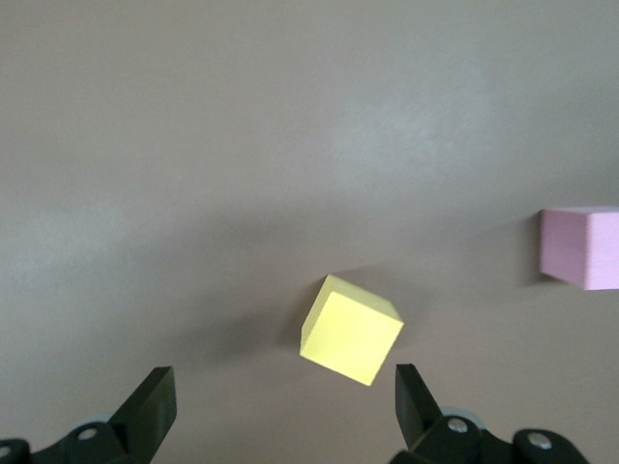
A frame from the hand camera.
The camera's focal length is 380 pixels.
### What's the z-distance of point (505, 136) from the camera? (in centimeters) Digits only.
33

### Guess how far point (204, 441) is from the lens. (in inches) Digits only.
15

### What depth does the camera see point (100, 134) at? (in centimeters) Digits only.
34

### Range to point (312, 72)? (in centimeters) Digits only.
33

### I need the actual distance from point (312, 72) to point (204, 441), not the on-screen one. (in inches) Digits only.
15

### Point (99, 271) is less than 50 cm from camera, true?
Yes

